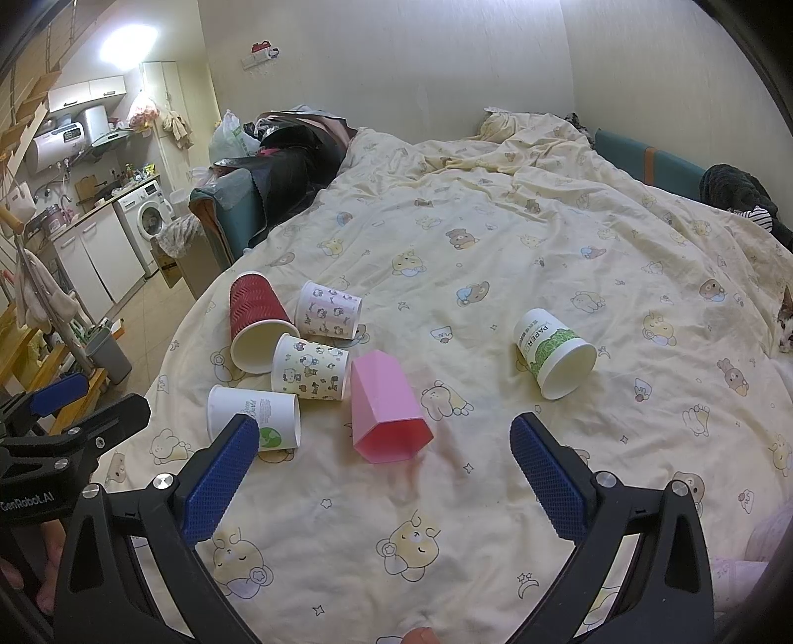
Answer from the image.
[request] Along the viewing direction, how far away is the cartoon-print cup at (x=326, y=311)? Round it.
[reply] 35 centimetres.
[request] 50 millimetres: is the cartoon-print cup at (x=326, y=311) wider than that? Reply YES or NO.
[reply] YES
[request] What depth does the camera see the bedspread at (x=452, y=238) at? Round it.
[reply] The depth is 54 centimetres.
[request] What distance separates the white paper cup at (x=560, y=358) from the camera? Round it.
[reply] I'd estimate 25 centimetres.
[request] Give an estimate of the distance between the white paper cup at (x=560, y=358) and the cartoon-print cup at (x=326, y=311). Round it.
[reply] Just about 26 centimetres.
